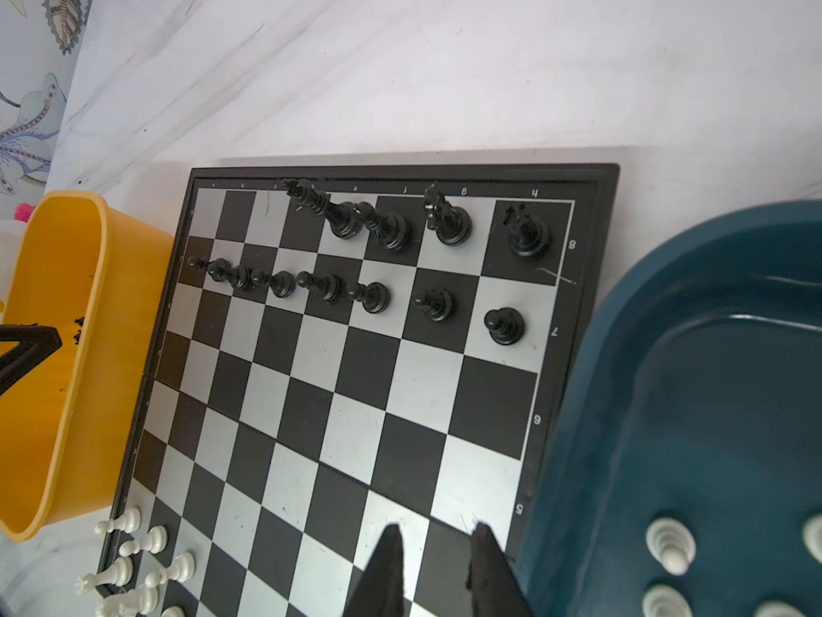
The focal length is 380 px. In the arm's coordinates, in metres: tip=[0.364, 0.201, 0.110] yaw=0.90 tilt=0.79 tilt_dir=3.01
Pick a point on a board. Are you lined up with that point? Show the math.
Board: at (323, 421)
Spot straight below the gripper: (514, 485)
Gap right in the picture ≈ -0.107 m
Gap up in the picture ≈ 0.024 m
Picture right, in the arm's axes = (cos(yaw), sin(yaw)) = (cos(0.90), sin(0.90)) = (0.622, 0.783)
Picture up, in the arm's axes = (-sin(yaw), cos(yaw)) = (-0.783, 0.622)
Move = gap right · picture right + gap up · picture up = -0.107 · (0.622, 0.783) + 0.024 · (-0.783, 0.622) = (-0.085, -0.069) m
Target = tip + move = (0.364, 0.201) + (-0.085, -0.069) = (0.279, 0.132) m
Distance to move = √((-0.085)² + (-0.069)²) = 0.109 m
Lined up (within 0.02 m)? 0.109 ≥ 0.02, so no
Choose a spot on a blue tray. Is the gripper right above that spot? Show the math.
Blue tray: at (781, 388)
Spot straight below the gripper: (514, 485)
Gap right in the picture ≈ 0.096 m
Gap up in the picture ≈ 0.037 m
Picture right, in the arm's axes = (cos(yaw), sin(yaw)) = (cos(0.90), sin(0.90)) = (0.622, 0.783)
Picture up, in the arm's axes = (-sin(yaw), cos(yaw)) = (-0.783, 0.622)
Move = gap right · picture right + gap up · picture up = 0.096 · (0.622, 0.783) + 0.037 · (-0.783, 0.622) = (0.031, 0.098) m
Target = tip + move = (0.364, 0.201) + (0.031, 0.098) = (0.395, 0.299) m
Distance to move = √(0.031² + 0.098²) = 0.103 m
Lined up (within 0.02 m)? 0.103 ≥ 0.02, so no
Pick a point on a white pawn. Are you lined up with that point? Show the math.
White pawn: at (116, 574)
Spot straight below the gripper: (514, 485)
Gap right in the picture ≈ -0.290 m
Gap up in the picture ≈ -0.078 m
Picture right, in the arm's axes = (cos(yaw), sin(yaw)) = (cos(0.90), sin(0.90)) = (0.622, 0.783)
Picture up, in the arm's axes = (-sin(yaw), cos(yaw)) = (-0.783, 0.622)
Move = gap right · picture right + gap up · picture up = -0.290 · (0.622, 0.783) + (-0.078) · (-0.783, 0.622) = (-0.119, -0.276) m
Target = tip + move = (0.364, 0.201) + (-0.119, -0.276) = (0.245, -0.075) m
Distance to move = √((-0.119)² + (-0.276)²) = 0.301 m
Lined up (within 0.02 m)? 0.301 ≥ 0.02, so no
